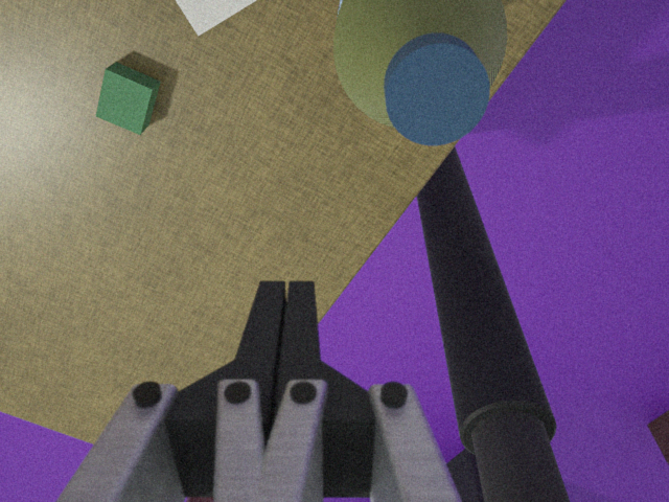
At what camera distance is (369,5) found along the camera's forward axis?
18.3 centimetres

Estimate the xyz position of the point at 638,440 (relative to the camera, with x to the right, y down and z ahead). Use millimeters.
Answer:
(1014, 634, 1773)

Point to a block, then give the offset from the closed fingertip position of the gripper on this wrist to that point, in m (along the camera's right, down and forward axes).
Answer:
[127, 97], offset (-0.122, -0.114, 0.214)

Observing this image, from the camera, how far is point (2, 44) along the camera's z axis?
340mm

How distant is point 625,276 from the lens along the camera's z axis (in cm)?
140.2

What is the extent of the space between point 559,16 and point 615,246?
0.604 m

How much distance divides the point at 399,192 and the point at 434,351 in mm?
1270

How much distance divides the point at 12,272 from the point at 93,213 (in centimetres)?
10.3

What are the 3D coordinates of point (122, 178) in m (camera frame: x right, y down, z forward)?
(-0.156, -0.053, 0.391)

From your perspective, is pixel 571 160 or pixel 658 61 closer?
pixel 658 61

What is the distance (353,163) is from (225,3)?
131mm

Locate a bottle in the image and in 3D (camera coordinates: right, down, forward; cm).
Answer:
(425,68), at (2.6, -5.1, 15.0)

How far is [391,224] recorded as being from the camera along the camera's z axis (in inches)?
15.86

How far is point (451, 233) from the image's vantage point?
722mm

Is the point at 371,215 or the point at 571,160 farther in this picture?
the point at 571,160

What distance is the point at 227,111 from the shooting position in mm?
359

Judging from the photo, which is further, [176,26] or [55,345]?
[55,345]

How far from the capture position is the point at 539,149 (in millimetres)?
1214

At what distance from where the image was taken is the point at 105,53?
13.41 inches
